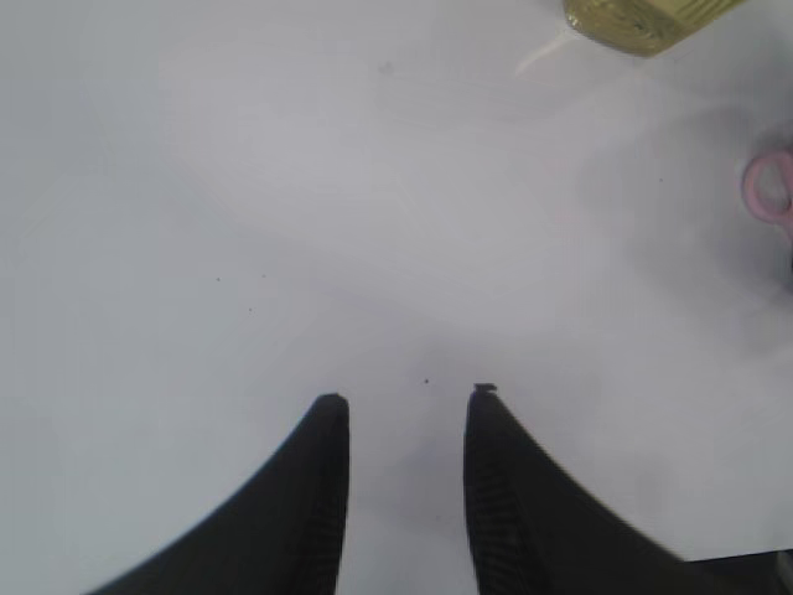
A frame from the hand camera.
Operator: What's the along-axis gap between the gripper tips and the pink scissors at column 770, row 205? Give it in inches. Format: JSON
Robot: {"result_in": 7.7}
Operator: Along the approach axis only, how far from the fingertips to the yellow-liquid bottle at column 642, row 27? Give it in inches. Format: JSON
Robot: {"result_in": 7.8}
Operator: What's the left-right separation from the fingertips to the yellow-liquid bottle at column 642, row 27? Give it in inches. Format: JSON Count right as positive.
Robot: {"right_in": 4.2}
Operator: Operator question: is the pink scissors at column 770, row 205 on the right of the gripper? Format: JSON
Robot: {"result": true}
